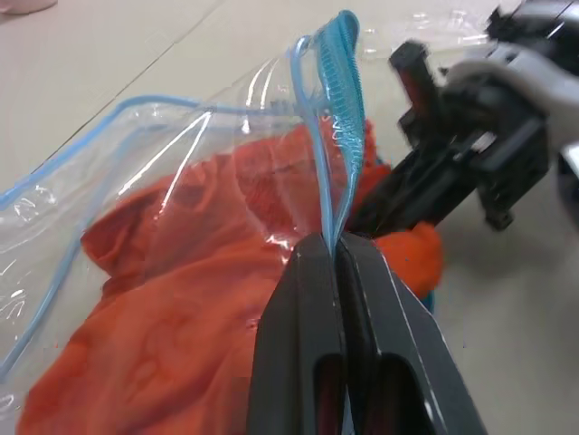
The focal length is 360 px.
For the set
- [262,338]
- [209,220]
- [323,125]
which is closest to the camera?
[262,338]

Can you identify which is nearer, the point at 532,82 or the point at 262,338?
the point at 262,338

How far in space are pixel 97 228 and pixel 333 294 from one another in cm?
15.2

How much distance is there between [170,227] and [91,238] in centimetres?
4.1

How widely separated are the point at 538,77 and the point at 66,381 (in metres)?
0.236

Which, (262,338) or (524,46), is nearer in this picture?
(262,338)

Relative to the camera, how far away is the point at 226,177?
0.173m

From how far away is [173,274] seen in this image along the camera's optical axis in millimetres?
155

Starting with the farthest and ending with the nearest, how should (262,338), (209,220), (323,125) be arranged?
(209,220) → (323,125) → (262,338)

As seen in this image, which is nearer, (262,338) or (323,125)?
(262,338)

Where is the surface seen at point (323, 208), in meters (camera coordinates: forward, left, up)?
(0.098, -0.009, 0.003)

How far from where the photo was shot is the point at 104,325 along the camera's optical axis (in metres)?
0.156

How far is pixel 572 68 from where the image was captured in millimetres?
148

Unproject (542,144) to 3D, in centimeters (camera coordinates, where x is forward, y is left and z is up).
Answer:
(14.2, -10.2, 3.0)

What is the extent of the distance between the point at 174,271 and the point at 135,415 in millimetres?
57

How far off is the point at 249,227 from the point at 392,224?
0.199 feet

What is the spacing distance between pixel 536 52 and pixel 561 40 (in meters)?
0.013

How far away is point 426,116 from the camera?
16.6 centimetres

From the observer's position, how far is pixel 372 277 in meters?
0.070

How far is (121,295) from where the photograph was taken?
0.160m

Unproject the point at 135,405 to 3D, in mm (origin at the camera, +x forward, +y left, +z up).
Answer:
(136, 60, -73)

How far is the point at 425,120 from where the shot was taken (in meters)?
0.168

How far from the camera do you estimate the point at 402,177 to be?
164 millimetres
